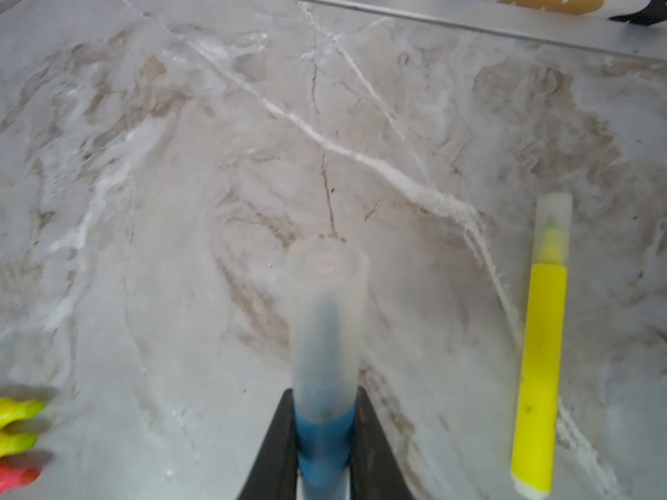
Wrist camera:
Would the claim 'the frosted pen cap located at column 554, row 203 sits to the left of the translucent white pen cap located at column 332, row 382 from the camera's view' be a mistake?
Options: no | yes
yes
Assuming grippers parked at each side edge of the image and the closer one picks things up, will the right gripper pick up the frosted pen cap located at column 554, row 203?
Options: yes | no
yes
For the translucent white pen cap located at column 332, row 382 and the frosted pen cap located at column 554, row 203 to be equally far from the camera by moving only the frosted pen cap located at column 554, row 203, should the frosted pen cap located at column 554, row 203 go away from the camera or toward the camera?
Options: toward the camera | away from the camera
toward the camera
